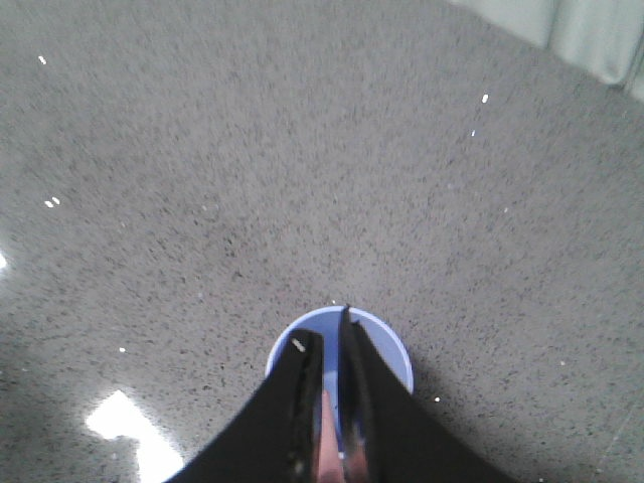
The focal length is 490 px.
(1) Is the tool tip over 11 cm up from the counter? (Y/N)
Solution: Y
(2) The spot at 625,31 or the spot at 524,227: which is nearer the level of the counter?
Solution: spot at 524,227
